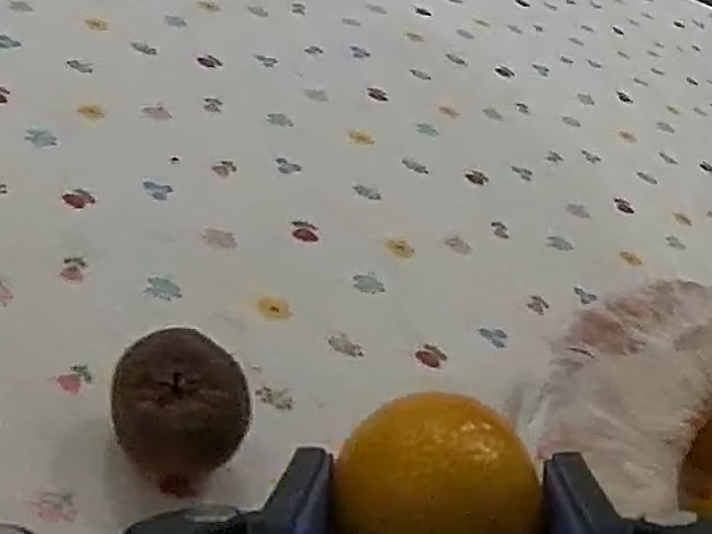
If the wrinkled brown round fruit at 179,408 were mistakenly moved to exactly where the round orange citrus fruit at 436,508 is, would it shift to the left or right?
=> right
To make the wrinkled brown round fruit at 179,408's bounding box enclose the round orange citrus fruit at 436,508 as well, do you extend it on the right or left side?
=> right
